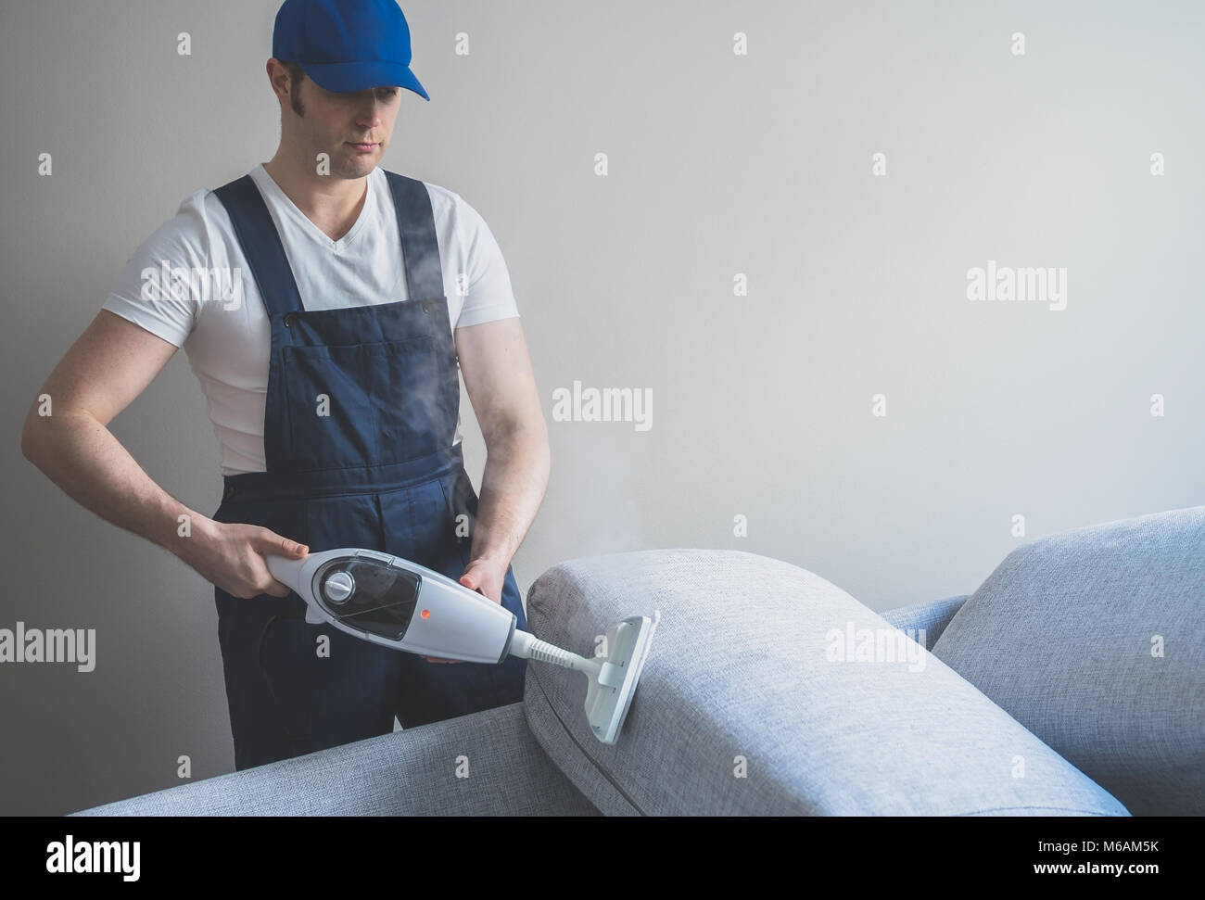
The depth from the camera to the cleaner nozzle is 1.63 m.
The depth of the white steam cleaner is 1.71 m.
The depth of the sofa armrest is 1.68 m.
